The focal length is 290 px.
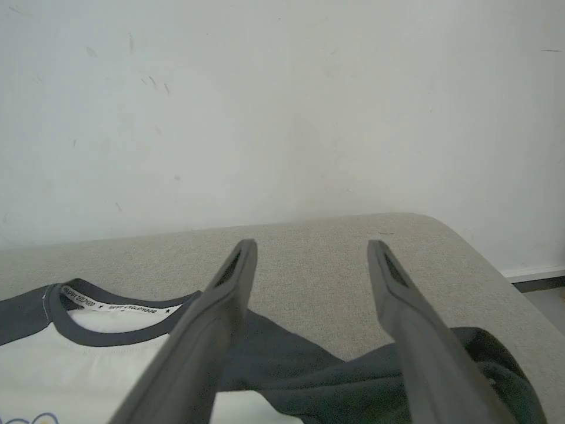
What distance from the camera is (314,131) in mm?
505

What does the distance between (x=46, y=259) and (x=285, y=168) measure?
374mm

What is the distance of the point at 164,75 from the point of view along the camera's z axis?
466 mm

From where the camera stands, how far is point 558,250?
628mm

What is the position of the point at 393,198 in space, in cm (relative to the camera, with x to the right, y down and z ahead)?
(22.2, -2.8, 56.5)

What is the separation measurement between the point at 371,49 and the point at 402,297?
0.47m

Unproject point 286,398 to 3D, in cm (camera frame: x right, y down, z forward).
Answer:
(0.2, 12.0, 18.6)

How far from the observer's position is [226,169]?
21.39 inches

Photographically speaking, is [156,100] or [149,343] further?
[156,100]

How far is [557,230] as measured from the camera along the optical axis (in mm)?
599

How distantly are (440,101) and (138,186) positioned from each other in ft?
1.84

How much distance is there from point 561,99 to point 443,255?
411 millimetres

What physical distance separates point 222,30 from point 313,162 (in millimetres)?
251

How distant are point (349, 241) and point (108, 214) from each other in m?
0.47

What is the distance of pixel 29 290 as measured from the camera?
0.35 m

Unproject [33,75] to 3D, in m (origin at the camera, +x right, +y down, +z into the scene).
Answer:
(-0.384, -0.210, 0.469)

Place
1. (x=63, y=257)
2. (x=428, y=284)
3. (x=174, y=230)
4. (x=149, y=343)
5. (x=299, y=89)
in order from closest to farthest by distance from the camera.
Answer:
(x=149, y=343) → (x=428, y=284) → (x=63, y=257) → (x=299, y=89) → (x=174, y=230)

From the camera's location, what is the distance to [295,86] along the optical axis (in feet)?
1.54

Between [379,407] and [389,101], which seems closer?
[379,407]

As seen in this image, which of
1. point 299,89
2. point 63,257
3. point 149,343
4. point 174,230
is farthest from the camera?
point 174,230

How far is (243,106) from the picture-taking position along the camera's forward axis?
486 mm

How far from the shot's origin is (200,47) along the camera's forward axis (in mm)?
446
